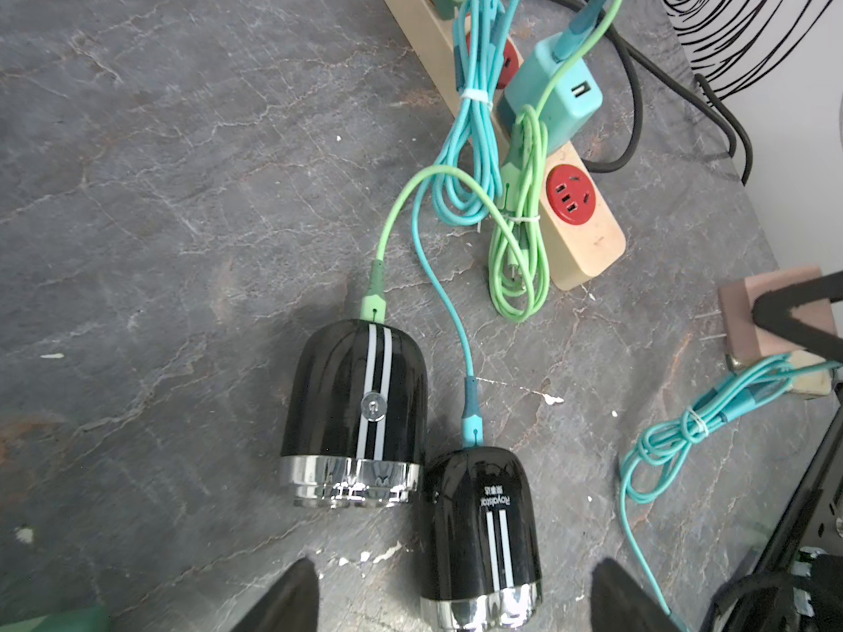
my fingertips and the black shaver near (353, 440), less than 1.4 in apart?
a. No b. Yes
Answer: a. No
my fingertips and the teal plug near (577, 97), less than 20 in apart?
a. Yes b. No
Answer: a. Yes
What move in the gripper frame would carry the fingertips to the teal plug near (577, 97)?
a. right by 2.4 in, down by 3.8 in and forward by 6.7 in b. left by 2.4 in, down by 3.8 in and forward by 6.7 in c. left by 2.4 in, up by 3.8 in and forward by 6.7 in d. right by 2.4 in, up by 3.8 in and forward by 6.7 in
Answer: d. right by 2.4 in, up by 3.8 in and forward by 6.7 in
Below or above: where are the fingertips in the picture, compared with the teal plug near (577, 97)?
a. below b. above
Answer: a. below
